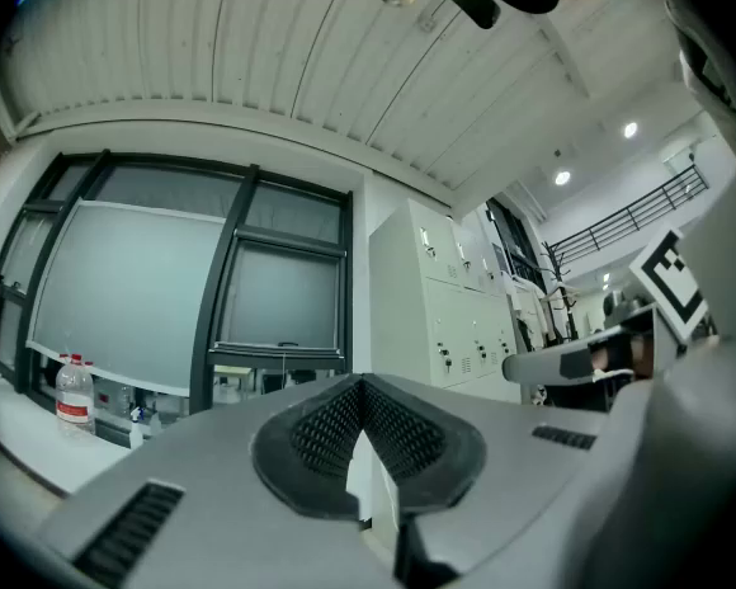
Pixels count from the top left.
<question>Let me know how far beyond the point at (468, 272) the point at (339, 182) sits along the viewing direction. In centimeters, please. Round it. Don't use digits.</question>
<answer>Sixty-three centimetres</answer>
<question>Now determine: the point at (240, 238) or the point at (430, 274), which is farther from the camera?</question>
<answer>The point at (240, 238)</answer>
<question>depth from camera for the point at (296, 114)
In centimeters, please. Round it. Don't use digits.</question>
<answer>One hundred seventeen centimetres</answer>
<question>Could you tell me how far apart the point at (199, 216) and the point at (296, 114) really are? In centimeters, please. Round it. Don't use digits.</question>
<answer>One hundred fifteen centimetres</answer>
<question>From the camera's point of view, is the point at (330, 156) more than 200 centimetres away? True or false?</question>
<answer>False</answer>
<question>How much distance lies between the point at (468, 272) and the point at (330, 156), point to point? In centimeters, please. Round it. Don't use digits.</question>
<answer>One hundred forty-four centimetres</answer>
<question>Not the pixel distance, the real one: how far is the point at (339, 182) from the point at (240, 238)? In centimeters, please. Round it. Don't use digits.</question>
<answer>One hundred three centimetres</answer>
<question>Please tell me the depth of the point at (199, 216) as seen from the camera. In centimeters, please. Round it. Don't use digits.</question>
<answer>One hundred six centimetres</answer>
